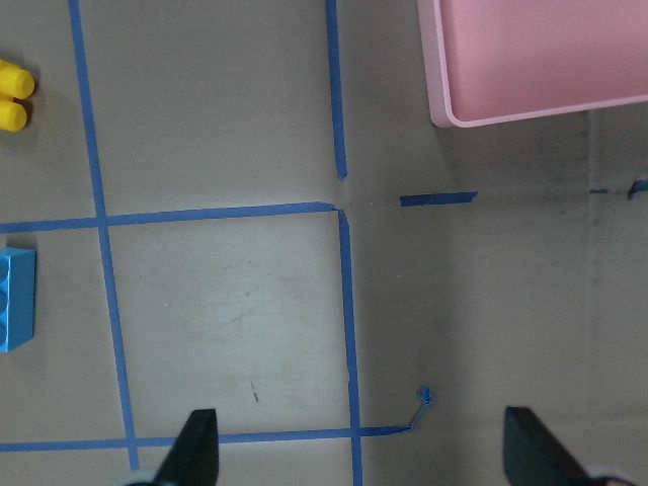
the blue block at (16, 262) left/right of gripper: left
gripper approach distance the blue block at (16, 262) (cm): 29
